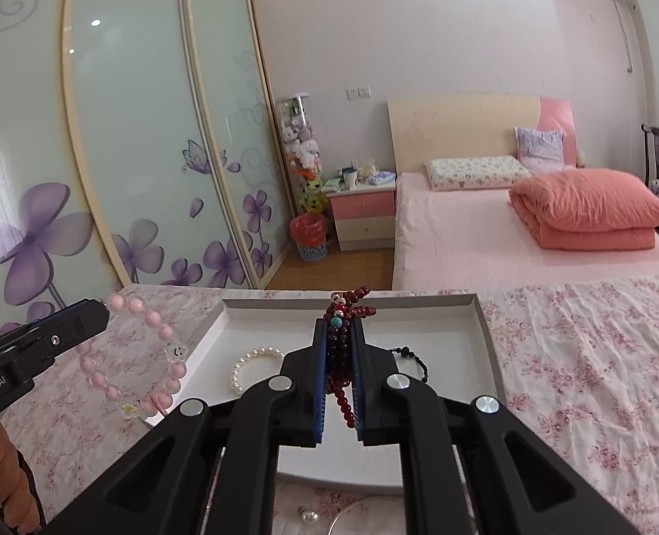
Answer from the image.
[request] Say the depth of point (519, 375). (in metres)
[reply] roughly 0.218m
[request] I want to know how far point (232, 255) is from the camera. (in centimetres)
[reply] roughly 161.5cm
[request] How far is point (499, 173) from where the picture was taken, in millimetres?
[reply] roughly 1417mm
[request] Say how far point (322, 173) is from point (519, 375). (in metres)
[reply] roughly 2.167m
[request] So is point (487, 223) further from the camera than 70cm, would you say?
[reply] yes
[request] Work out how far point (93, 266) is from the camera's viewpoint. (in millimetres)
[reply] roughly 733mm
